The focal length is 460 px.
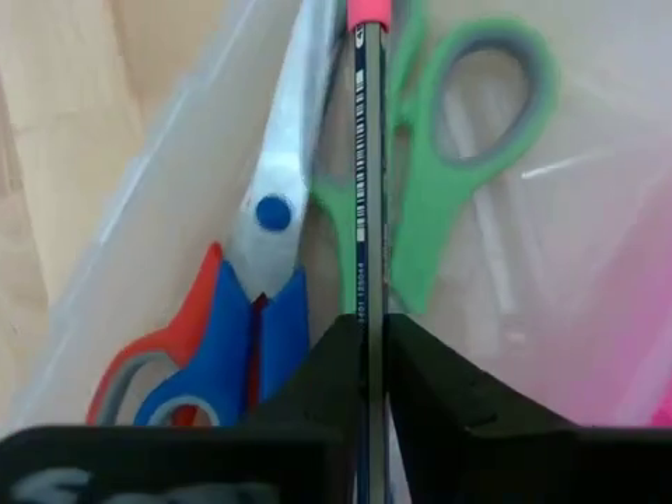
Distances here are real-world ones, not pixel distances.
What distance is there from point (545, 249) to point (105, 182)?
140mm

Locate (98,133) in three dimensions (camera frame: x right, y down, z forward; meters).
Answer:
(-0.080, -0.040, 0.149)

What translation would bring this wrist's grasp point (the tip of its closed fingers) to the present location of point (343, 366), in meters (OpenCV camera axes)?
(-0.007, 0.000, -0.033)

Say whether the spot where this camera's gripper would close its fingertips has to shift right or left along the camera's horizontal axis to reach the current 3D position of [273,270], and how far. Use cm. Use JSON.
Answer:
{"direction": "left", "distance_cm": 2.5}

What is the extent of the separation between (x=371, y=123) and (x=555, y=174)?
2.60 inches

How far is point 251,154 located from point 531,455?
0.402ft

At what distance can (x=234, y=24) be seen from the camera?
147mm

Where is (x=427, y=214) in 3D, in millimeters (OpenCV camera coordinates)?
(25, -10, 126)

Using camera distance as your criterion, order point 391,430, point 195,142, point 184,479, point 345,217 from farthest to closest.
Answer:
point 195,142 → point 345,217 → point 391,430 → point 184,479

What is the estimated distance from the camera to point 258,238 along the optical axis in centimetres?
12.5

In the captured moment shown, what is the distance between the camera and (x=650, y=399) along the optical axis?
0.432ft

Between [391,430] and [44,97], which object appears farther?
[44,97]

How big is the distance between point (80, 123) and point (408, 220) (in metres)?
0.114

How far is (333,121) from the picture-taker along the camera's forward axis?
13.2 centimetres

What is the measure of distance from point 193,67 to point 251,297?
80 mm

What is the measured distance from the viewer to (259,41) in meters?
0.146

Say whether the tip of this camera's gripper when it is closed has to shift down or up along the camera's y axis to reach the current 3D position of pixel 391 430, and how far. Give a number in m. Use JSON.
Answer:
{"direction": "down", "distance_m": 0.018}

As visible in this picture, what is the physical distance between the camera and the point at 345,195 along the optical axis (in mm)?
128

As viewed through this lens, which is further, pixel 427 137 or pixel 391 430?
pixel 427 137

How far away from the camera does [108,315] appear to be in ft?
0.481

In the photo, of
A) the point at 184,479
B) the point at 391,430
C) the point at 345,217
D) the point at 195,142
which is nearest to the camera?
the point at 184,479

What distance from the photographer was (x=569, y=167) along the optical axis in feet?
0.436

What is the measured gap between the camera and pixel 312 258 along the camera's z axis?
13.6cm

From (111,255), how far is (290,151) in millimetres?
72

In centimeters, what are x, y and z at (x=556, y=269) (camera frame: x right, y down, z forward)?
(6.3, 0.5, 13.1)

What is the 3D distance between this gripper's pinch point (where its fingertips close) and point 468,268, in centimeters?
4.2

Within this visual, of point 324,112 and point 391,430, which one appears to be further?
point 324,112
